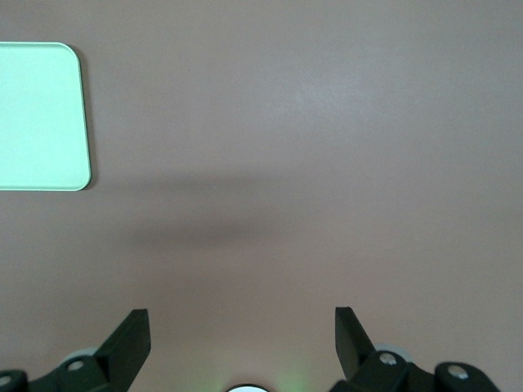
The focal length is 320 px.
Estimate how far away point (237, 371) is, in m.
0.688
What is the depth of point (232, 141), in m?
0.584
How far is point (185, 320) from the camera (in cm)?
66.6
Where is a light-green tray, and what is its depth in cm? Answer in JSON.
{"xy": [44, 150], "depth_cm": 59.5}
